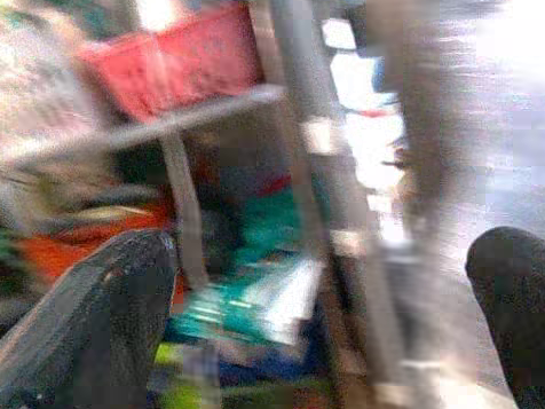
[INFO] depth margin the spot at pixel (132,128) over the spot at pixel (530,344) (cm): 75.4
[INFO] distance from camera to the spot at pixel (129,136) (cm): 82.4
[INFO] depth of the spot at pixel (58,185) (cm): 96.3
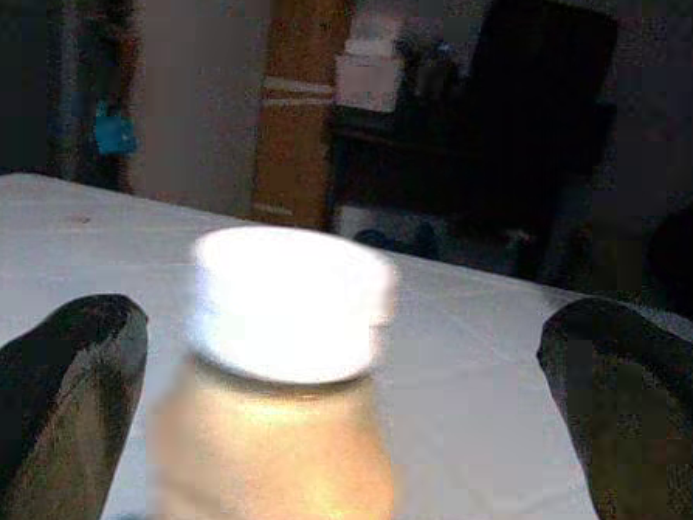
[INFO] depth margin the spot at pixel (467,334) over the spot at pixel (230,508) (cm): 36.2
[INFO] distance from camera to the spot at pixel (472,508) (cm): 28.2
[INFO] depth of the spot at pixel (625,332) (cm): 8.8
